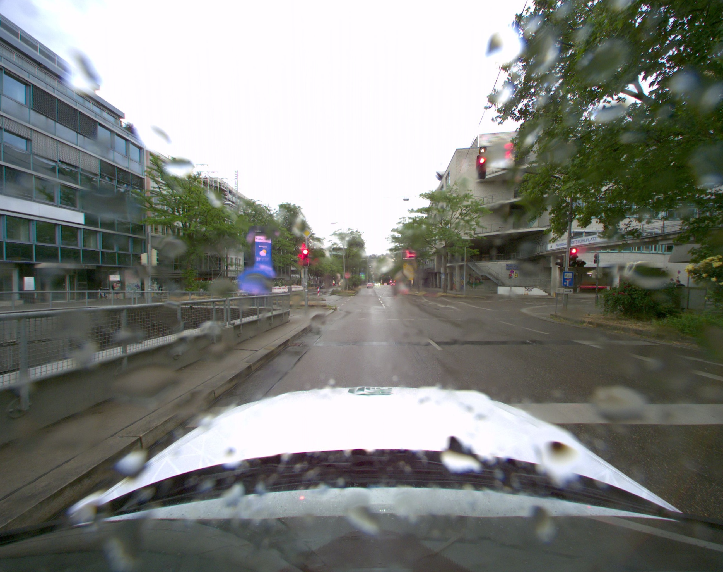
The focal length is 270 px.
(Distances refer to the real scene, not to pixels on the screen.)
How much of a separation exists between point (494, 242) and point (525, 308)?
102 ft

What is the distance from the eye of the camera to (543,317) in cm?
1216

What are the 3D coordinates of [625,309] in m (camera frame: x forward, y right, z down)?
(10.21, 9.78, 0.95)

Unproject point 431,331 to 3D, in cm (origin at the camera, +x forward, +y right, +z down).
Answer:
(902, 218, 156)

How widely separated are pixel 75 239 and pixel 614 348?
4038 cm

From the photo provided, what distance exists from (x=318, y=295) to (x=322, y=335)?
19.8 meters

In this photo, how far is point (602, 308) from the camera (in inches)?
431

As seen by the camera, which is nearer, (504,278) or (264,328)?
(264,328)

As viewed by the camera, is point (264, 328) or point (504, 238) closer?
point (264, 328)

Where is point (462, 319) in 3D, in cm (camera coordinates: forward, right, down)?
(1193, 424, 154)

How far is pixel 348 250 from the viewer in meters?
56.7

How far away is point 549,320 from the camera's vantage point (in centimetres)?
1152

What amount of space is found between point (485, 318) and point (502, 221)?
31015mm

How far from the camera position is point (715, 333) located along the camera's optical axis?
6640 millimetres

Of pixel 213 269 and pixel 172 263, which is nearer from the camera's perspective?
pixel 172 263

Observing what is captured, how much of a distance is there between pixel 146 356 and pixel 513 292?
130ft

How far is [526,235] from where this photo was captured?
41.2m

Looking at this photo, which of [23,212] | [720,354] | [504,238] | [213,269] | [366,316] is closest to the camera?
[720,354]

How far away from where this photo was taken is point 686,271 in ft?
23.8

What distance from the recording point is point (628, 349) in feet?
20.4

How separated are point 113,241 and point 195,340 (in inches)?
1342

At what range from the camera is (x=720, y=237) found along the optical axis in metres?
12.1

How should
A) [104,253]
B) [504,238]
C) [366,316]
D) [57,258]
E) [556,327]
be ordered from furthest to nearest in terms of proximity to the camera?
[504,238] > [104,253] > [57,258] > [366,316] > [556,327]
